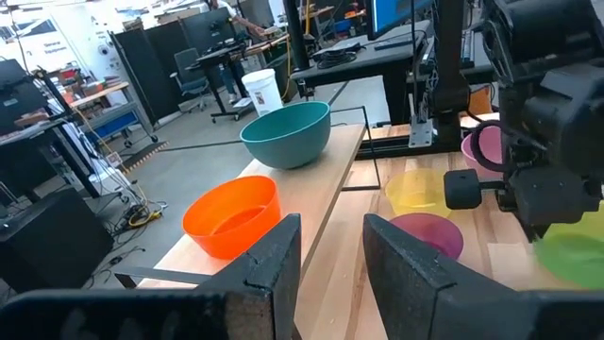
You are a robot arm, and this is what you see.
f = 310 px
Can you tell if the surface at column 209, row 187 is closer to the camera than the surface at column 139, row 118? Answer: yep
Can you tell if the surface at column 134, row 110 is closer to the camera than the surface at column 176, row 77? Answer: yep
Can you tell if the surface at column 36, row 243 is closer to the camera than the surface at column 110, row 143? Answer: yep
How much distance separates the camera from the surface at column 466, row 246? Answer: 1.5 ft
